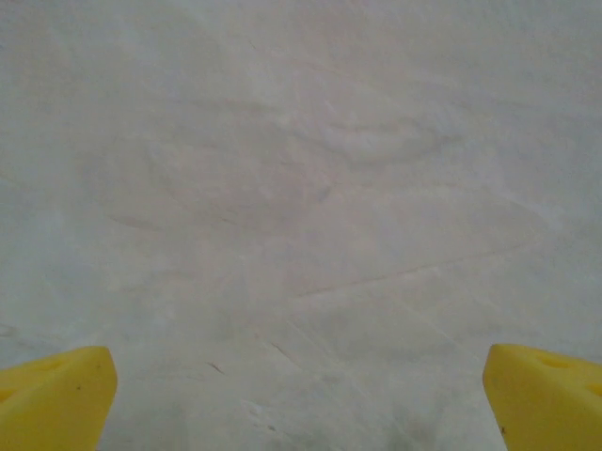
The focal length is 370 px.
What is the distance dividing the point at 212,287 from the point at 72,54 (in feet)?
0.631

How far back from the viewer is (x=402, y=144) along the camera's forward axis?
19.4 cm

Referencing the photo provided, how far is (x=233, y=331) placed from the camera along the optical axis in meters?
0.137

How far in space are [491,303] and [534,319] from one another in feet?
0.054

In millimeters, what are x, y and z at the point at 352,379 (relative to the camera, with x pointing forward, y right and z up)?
(129, 20, -53)

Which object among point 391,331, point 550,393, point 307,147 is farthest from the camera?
point 307,147

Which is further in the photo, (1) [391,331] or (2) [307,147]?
(2) [307,147]

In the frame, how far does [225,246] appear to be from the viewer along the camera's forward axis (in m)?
0.157

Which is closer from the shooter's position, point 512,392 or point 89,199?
point 512,392

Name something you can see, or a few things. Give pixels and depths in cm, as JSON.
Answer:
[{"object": "tabletop", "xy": [301, 187], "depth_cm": 17.6}]

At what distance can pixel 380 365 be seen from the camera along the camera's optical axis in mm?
132

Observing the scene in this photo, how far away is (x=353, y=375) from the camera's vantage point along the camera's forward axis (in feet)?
0.425

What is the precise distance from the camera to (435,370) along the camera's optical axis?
0.430ft

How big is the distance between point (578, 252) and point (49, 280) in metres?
0.223

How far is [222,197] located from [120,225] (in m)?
0.046

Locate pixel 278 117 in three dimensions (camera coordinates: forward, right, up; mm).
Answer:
(203, -9, 60)

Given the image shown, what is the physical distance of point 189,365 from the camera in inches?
5.13

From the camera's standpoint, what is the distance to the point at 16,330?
0.135m
